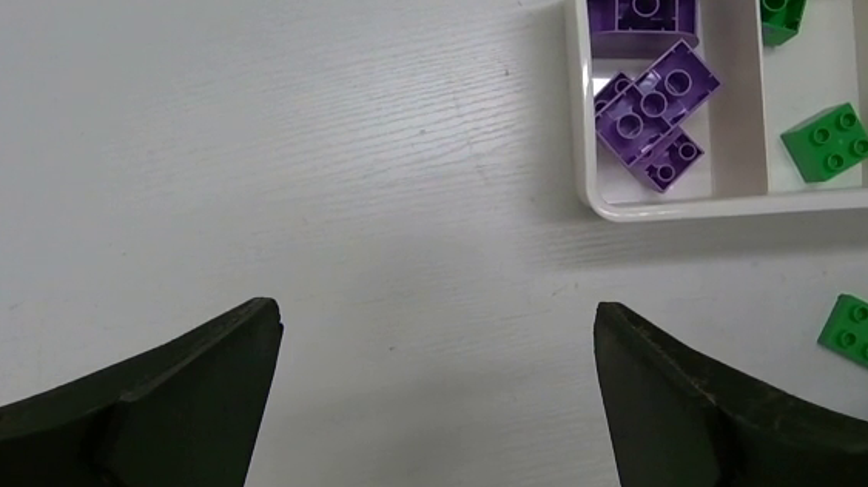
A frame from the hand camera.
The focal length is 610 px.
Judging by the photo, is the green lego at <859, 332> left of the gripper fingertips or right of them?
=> Right.
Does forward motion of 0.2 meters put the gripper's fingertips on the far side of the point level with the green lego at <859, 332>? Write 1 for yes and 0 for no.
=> 1
